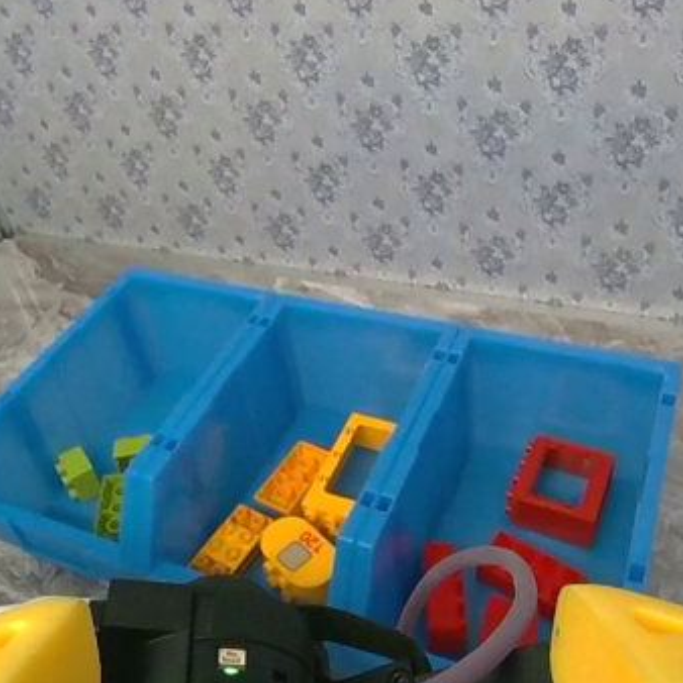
Query: Seen from the camera, does reaching the red lego at (568, 522) from its left put the hand between the yellow-orange lego at (291, 479) and the red lego at (568, 522)?
Result: yes
Query: If the robot turned its wrist camera as little as possible so that the blue bin at (124, 370) ended up dead centre, would it turn left or right?
Result: left
Query: Would the blue bin at (124, 370) mostly fit inside a crop of the image's right half?
Result: no
Query: After rotating the photo 90 degrees clockwise, is the red lego at (568, 522) higher or lower than the yellow-orange lego at (291, 479)?
Result: lower
